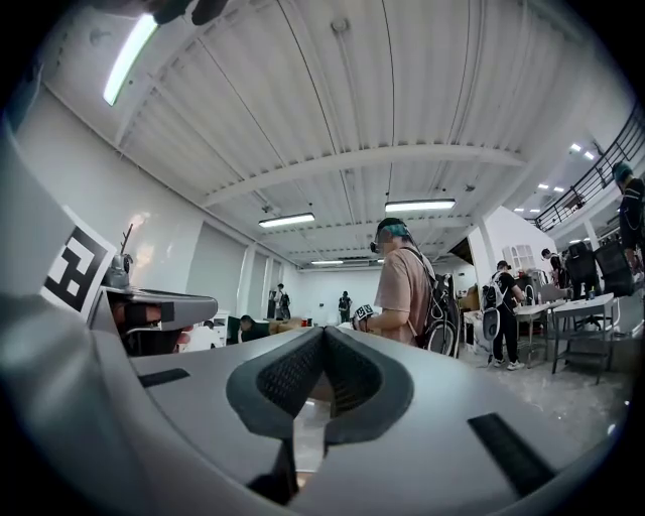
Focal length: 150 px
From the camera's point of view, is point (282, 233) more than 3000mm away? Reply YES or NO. YES.
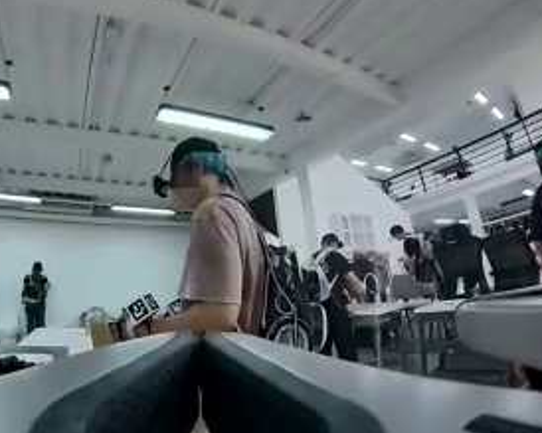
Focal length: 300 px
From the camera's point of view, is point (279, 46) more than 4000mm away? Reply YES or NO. NO.
